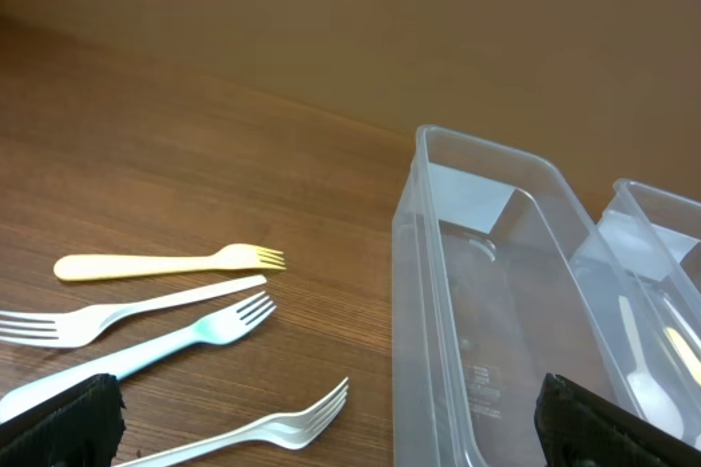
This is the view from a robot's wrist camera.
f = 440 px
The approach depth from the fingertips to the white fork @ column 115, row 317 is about fifteen centimetres.
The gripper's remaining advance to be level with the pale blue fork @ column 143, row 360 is thirteen centimetres.
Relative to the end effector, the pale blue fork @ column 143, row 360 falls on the left.
